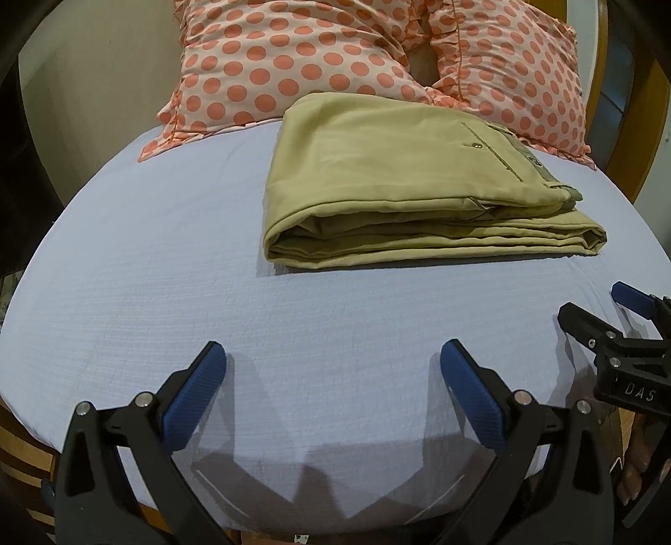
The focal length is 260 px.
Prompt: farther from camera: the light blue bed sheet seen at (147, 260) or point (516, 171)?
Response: point (516, 171)

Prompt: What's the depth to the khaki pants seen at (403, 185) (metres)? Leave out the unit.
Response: 0.138

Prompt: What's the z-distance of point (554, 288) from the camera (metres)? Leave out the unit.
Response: 0.135

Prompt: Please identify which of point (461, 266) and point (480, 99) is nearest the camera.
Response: point (461, 266)

